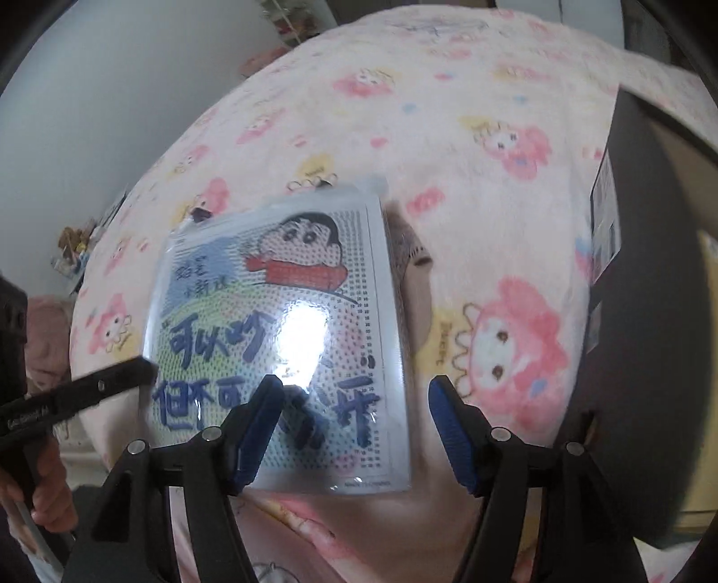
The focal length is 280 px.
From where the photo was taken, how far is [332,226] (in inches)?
5.87

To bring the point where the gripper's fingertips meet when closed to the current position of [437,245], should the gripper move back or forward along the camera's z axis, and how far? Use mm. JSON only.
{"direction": "forward", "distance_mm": 42}

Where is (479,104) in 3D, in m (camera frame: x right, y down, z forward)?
(0.132, -0.213, 0.216)

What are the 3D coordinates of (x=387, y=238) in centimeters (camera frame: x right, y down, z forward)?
(1.8, -3.6, 14.6)

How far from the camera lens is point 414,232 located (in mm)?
180

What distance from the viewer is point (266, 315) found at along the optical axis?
0.450 feet

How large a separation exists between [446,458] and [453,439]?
4.9cm

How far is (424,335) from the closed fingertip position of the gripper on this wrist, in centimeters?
4.7

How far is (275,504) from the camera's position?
0.135 m

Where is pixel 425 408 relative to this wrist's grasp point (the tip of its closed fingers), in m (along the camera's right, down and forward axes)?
(0.035, 0.016, 0.003)

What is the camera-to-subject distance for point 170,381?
13.4 cm

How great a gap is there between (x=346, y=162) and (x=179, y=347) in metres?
0.204

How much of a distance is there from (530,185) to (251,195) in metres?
0.261

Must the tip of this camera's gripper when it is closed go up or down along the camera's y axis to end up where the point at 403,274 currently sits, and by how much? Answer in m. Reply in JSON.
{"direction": "up", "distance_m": 0.056}

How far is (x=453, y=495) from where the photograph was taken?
10.8cm

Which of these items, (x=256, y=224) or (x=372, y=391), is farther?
(x=256, y=224)

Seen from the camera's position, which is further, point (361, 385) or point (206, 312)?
point (206, 312)

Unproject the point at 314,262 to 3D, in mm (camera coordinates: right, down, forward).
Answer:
(-21, -23, 143)

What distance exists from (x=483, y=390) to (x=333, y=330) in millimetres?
82

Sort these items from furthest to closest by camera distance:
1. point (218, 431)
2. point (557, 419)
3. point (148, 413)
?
point (148, 413)
point (557, 419)
point (218, 431)

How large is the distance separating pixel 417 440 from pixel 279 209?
0.154m

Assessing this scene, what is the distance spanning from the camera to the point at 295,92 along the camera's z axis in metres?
0.313

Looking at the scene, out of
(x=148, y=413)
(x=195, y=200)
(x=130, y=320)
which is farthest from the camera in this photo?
(x=195, y=200)

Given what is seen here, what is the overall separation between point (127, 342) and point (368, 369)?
0.282 m

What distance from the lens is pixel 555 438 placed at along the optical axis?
0.335ft

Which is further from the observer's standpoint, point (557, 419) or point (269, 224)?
point (269, 224)

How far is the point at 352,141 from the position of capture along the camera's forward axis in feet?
0.790
